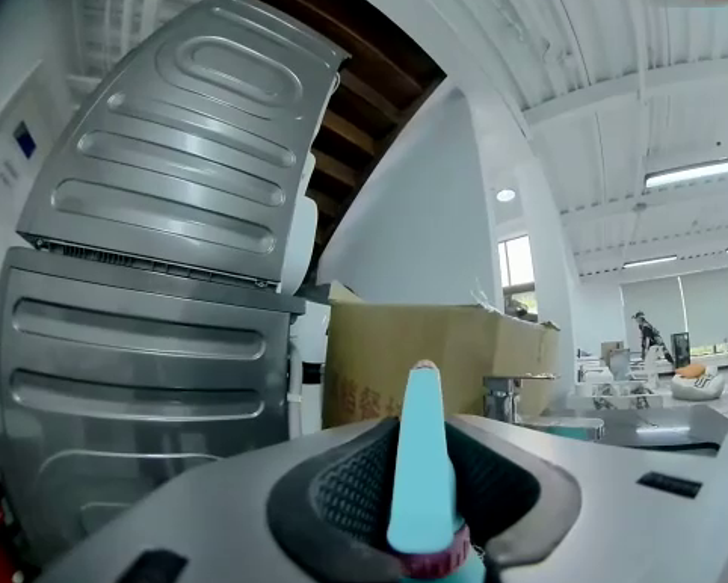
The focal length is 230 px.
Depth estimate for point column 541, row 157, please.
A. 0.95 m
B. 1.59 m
B.
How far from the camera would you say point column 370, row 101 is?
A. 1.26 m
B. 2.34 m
A.
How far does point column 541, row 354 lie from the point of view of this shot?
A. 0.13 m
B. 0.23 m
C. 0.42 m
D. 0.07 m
C.
